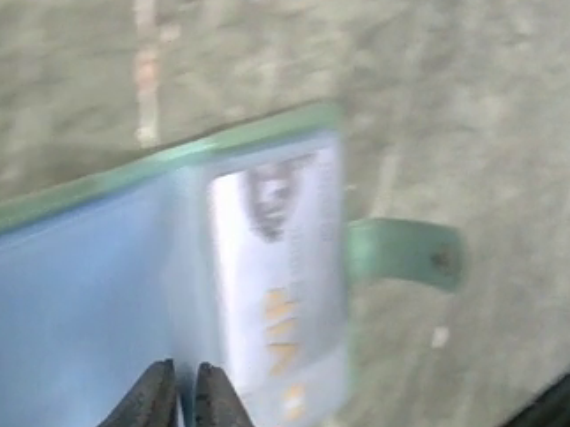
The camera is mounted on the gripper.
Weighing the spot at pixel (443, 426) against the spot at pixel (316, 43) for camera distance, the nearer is the spot at pixel (316, 43).
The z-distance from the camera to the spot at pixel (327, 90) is 25.1 cm.
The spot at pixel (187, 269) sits 20.0 cm from the camera.
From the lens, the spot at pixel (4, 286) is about 15.7 cm away.
